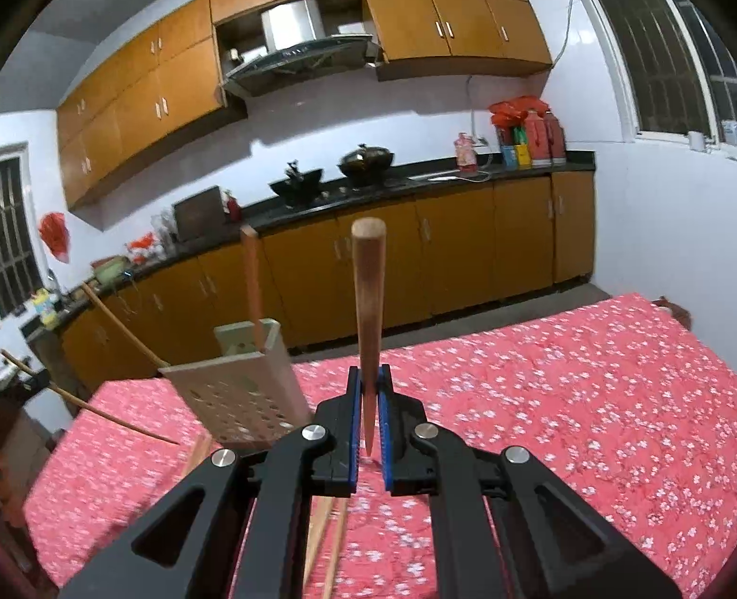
Figure out the depth difference between the spot at pixel (355, 122) and the closer spot at pixel (477, 204)
[m] Just the number.
Answer: 0.3
how far is the spot at pixel (483, 314) from the spot at pixel (194, 405) in real life
[m] Just the number.
Answer: 1.6
what is distance of the spot at pixel (483, 314) to the camera
[m] Just the number.
Answer: 1.6
Estimate the distance from the camera to the spot at pixel (468, 96). [m] Just the number.
Answer: 1.5
Tell me the distance from the viewpoint to the spot at pixel (187, 128). [m] Just the number.
Answer: 1.3
camera to the spot at pixel (320, 174) distance pls
[m] Just the number.
Answer: 1.5
